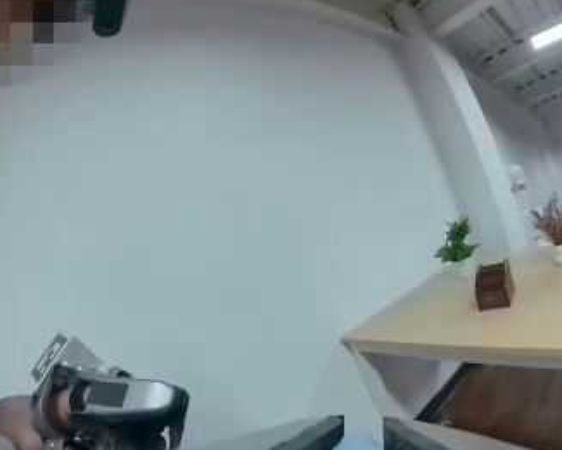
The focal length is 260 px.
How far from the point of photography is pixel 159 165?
2.398 feet

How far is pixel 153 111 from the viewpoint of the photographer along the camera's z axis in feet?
2.506

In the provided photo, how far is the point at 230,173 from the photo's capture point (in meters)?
0.843

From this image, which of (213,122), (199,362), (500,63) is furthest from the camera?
(500,63)

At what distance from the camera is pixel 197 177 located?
0.782 m

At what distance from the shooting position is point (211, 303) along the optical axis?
679mm

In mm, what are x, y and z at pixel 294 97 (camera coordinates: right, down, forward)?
(35, -526, 1098)

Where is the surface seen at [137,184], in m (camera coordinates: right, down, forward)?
(-0.361, -0.109, 0.682)

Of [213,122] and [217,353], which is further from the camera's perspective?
[213,122]

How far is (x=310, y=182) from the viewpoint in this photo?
100.2 centimetres

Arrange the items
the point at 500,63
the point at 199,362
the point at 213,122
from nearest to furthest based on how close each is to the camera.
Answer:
the point at 199,362
the point at 213,122
the point at 500,63

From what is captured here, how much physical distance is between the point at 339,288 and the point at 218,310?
44.0cm

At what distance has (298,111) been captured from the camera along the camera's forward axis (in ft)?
3.546

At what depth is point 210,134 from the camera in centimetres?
84.7

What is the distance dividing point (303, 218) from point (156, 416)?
0.808 meters

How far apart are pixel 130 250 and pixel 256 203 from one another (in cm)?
38.2

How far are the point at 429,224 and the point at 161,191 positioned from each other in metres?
1.256

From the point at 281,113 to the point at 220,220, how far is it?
510 millimetres

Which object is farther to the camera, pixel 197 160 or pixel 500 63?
pixel 500 63

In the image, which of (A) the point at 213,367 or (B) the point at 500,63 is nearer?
(A) the point at 213,367

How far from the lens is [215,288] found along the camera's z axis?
0.699m

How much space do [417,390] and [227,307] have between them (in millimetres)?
986

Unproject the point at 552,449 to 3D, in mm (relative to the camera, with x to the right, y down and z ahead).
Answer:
(1031, 878, 408)
